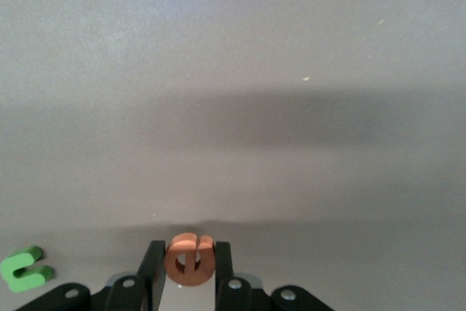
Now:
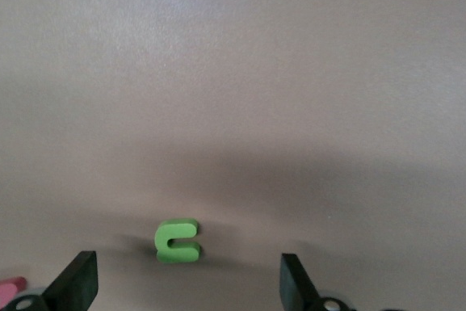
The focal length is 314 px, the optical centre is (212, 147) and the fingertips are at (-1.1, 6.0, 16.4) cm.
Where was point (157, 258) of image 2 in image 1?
[10, 289]
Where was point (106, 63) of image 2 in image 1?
out of view
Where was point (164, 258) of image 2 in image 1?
[16, 288]
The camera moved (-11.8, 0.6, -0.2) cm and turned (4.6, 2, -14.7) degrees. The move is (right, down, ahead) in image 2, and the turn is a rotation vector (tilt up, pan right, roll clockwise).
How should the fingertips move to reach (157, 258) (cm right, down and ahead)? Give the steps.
In image 1: (10, 289)
Lens distortion: small
With the camera's turn undone = (10, 289) rotated by (-4.6, -2, 14.7) degrees = (-48, 263)
Parallax in x = -48 - 157 = -205 px
Pixels from centre = -48 - 212 = -260 px
Depth = (focal length * move right - pixels from centre * move ahead) / parallax = (314 * (-11.8) - (-260) * (-0.2)) / (-205) = (-3705.2 - 52) / (-205) = -3757.2 / (-205) = 18.3 cm
Right of the camera = (x - centre x) * depth / focal length = (157 - 212) * 18.3 / 314 = -3.2 cm
Down from the camera = (y - centre y) * depth / focal length = (258 - 147) * 18.3 / 314 = 6.5 cm
From the fingertips = (right, down, depth) - fingertips = (-3.2, 6.5, 18.3) - (-1.1, 6.0, 16.4) = (-2.1, 0.5, 1.9) cm
Between the fingers? no
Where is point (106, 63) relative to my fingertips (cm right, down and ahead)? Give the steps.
In image 1: out of view, so can't triangulate
Depth ~ 16.8 cm
Right of the camera = (x - centre x) * depth / focal length = (106 - 212) * 16.8 / 314 = -5.7 cm
Down from the camera = (y - centre y) * depth / focal length = (63 - 147) * 16.8 / 314 = -4.5 cm
From the fingertips = (right, down, depth) - fingertips = (-5.7, -4.5, 16.8) - (-1.1, 6.0, 16.4) = (-4.6, -10.5, 0.4) cm
Between the fingers? no
